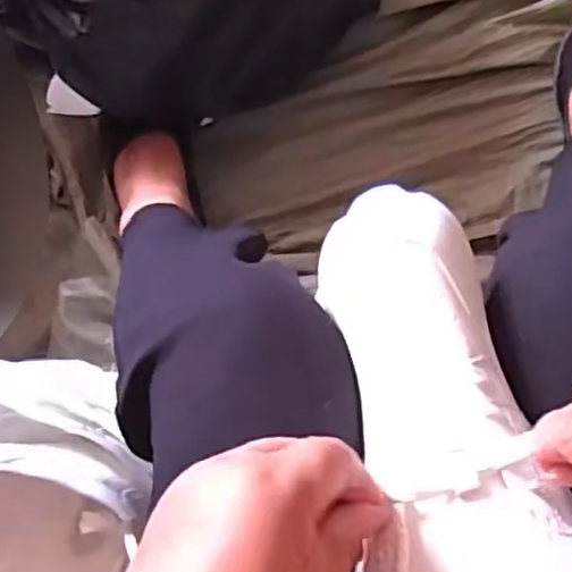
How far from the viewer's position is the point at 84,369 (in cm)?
64.1

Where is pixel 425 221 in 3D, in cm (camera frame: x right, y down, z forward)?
(6.5, -2.9, 36.0)

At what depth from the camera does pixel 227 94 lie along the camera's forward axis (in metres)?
0.779

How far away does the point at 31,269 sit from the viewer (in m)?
0.845

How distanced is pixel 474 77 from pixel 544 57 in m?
0.073

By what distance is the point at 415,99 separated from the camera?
2.731 feet

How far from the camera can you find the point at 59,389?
0.611m

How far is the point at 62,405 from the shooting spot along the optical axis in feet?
1.988

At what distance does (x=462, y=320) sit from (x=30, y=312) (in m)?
0.618

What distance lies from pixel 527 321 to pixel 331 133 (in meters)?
0.508

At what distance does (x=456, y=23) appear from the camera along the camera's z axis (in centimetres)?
83.7

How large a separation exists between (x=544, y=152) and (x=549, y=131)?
0.091 feet

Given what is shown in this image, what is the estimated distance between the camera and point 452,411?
1.080ft

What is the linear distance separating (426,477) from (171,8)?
0.539 meters

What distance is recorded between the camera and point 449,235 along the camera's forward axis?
369 mm

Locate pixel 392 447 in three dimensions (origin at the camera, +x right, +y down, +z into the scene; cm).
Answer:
(4.8, 7.3, 34.5)

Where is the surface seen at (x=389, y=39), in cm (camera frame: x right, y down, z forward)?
(11.2, -26.4, 84.2)
